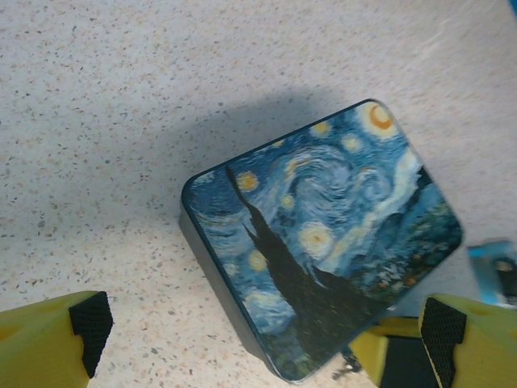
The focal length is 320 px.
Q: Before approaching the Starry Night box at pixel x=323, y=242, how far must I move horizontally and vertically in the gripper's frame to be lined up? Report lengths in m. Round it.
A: 0.04 right, 0.04 down
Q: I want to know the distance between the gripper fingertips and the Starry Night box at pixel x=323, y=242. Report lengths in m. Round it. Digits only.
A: 0.11
